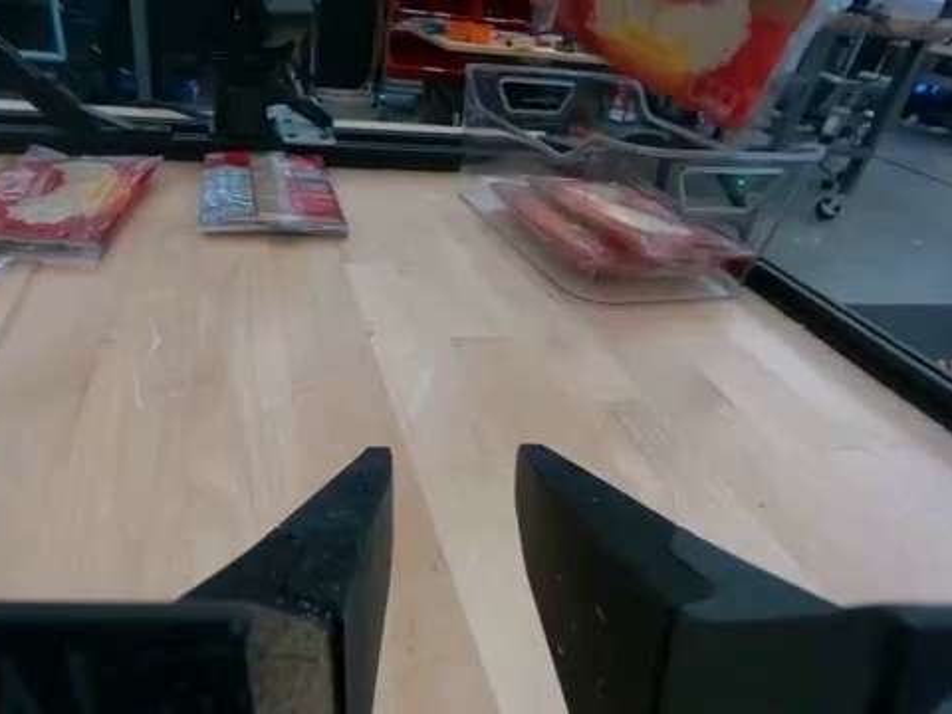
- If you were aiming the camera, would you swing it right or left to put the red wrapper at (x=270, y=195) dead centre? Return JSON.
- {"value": "left"}
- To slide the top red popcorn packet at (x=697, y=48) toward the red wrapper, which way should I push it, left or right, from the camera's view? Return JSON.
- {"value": "left"}
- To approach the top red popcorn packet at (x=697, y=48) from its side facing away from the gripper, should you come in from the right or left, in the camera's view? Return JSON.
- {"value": "right"}
